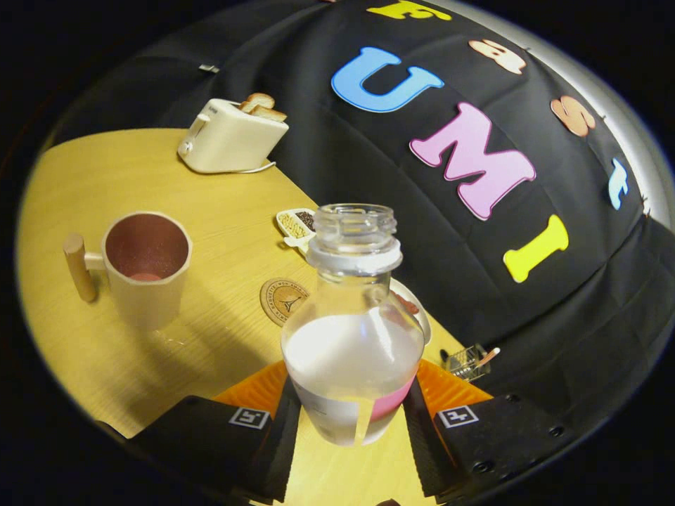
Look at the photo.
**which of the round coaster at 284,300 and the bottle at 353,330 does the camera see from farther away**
It's the round coaster.

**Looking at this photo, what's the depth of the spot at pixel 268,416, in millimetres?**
66 mm from the camera.

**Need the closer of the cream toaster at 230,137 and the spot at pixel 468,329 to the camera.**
The cream toaster at 230,137.

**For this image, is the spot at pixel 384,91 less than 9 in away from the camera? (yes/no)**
no

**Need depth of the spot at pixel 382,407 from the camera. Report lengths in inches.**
Depth: 3.2 in.

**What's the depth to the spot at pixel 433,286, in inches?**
29.2 in from the camera.

